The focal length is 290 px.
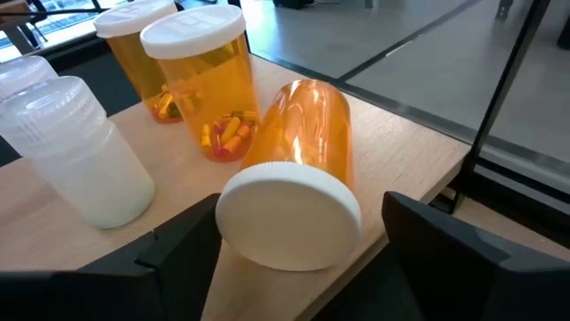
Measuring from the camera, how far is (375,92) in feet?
5.388

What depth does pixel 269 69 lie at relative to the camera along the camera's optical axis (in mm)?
225

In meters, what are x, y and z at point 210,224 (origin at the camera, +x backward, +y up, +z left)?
(-0.089, -0.020, 0.022)

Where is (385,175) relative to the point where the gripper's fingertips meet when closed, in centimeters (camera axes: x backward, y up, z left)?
(-2.1, 1.1, -3.6)

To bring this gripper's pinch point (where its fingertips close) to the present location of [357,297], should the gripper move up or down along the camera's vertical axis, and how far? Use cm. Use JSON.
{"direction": "down", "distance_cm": 4.1}

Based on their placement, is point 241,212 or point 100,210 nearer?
point 241,212

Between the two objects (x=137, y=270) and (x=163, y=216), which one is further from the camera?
(x=163, y=216)

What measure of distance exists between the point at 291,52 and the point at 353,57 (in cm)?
49.3

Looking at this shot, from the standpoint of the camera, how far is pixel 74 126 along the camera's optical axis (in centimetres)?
10.4

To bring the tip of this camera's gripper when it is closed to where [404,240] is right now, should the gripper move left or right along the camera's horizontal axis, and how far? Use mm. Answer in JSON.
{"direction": "right", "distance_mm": 28}

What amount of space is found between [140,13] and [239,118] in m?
0.079

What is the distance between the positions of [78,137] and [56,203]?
7.1 cm

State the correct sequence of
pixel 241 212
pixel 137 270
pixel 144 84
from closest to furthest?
1. pixel 137 270
2. pixel 241 212
3. pixel 144 84

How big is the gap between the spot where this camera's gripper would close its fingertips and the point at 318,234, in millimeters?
24

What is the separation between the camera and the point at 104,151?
0.377ft

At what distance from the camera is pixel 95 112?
0.364 ft

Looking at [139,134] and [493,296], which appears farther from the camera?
[139,134]

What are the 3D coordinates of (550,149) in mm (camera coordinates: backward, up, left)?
(-1204, 42, -1131)

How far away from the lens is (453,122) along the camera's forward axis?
1344 mm

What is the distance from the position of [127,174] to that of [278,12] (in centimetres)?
323.4

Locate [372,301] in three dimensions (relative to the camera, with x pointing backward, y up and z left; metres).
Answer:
(-0.123, -0.061, -0.039)

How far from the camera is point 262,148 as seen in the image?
95 mm

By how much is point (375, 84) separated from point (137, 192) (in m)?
1.754

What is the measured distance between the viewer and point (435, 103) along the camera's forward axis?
147.0 cm

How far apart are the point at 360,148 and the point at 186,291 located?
104 millimetres

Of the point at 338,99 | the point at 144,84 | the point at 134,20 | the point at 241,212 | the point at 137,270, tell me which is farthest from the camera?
the point at 144,84

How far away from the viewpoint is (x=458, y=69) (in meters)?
1.670
